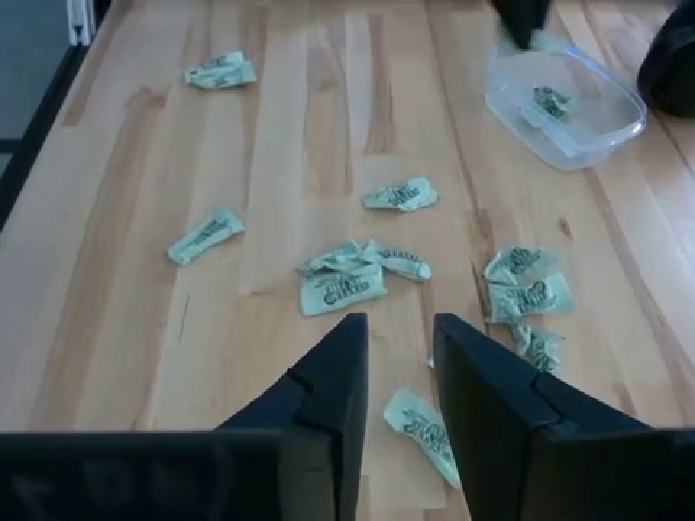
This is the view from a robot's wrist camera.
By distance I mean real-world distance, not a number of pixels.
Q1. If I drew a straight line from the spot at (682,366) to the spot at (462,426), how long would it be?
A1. 30.9 centimeters

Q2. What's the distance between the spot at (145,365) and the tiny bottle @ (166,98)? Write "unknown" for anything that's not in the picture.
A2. unknown

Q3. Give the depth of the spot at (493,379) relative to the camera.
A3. 7.3 centimeters

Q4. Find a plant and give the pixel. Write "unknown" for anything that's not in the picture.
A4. unknown

